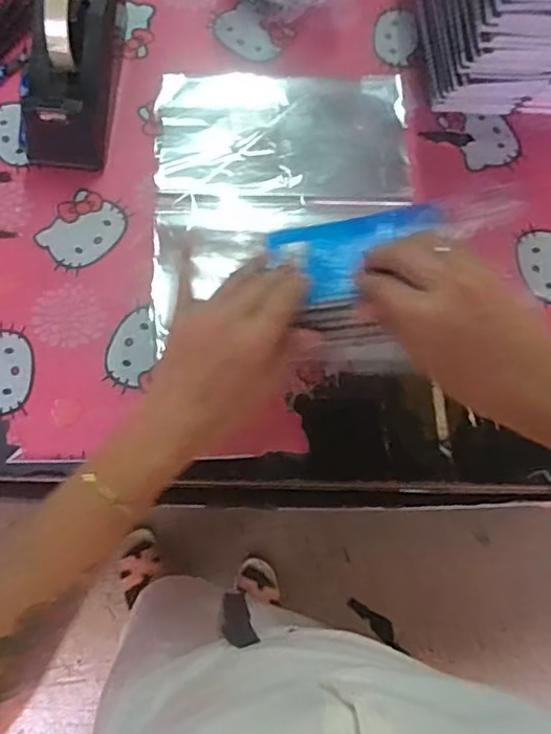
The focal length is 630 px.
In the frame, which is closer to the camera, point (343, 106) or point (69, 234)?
point (69, 234)

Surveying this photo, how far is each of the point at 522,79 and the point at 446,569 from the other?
1150 mm

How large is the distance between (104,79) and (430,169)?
0.349 meters

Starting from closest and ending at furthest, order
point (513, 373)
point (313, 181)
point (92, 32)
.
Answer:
point (513, 373), point (92, 32), point (313, 181)

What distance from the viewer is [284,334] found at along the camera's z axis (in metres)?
0.429

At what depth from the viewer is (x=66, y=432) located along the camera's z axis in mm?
547

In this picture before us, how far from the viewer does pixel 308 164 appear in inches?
25.56

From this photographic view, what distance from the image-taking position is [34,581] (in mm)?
377

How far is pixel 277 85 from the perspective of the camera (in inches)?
26.48

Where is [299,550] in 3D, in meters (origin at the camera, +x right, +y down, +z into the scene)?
(0.044, 0.404, 1.450)

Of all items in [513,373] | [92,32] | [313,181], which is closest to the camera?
[513,373]

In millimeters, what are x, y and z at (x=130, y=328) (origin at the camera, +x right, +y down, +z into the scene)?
(-139, -38, 581)

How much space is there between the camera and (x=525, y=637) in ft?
5.033

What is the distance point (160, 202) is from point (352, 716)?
1.559 ft

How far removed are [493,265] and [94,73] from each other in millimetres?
444

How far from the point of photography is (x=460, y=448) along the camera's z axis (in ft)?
1.983

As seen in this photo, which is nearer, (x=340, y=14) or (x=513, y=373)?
(x=513, y=373)

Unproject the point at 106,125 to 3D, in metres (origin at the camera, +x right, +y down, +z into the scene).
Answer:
(-0.176, -0.252, 0.618)

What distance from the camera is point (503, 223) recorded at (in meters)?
0.669

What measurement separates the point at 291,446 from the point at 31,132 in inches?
15.65

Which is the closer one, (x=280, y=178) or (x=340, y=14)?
(x=280, y=178)

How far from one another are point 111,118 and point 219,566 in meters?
1.066

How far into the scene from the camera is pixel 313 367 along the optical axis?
0.598 m
